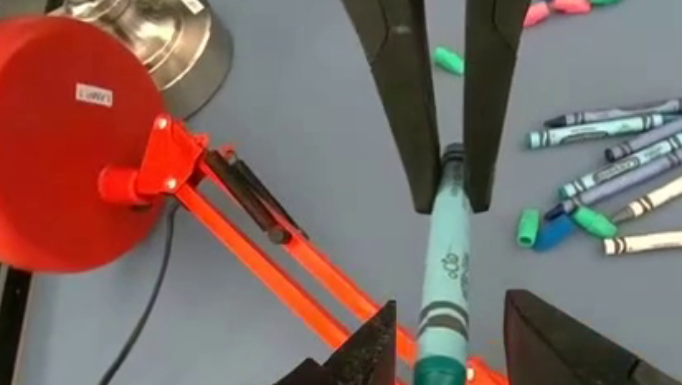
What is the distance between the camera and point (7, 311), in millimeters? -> 377mm
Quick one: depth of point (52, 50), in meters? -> 0.299m
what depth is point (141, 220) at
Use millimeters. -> 363mm
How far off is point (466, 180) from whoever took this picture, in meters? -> 0.121m
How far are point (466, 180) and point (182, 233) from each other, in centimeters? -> 29.0cm
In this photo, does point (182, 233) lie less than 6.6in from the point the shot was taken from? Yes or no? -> no
